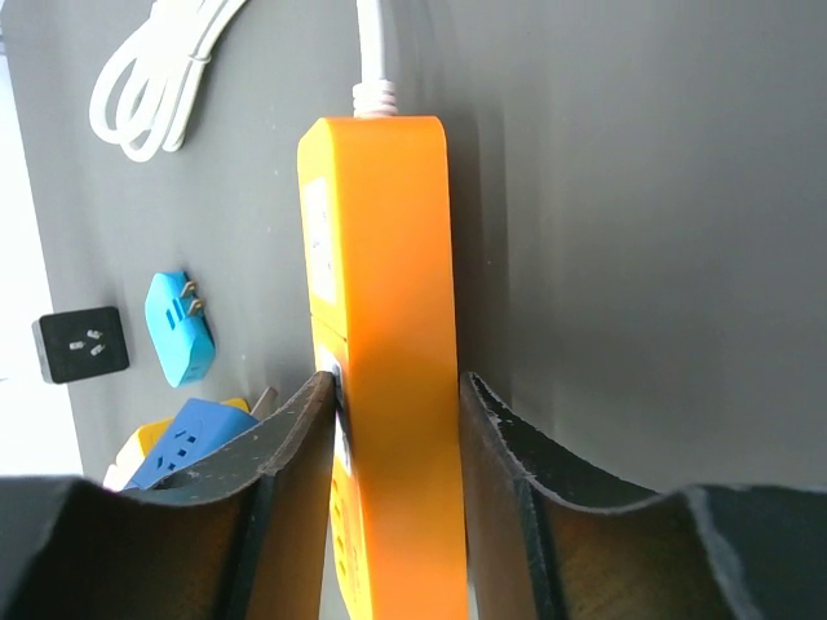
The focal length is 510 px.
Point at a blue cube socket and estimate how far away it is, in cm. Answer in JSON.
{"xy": [173, 309], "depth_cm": 30.7}
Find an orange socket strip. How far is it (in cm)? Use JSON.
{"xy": [371, 173], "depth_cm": 12.1}
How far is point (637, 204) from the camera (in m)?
0.12
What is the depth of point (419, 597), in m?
0.14
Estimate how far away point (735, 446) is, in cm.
11.1
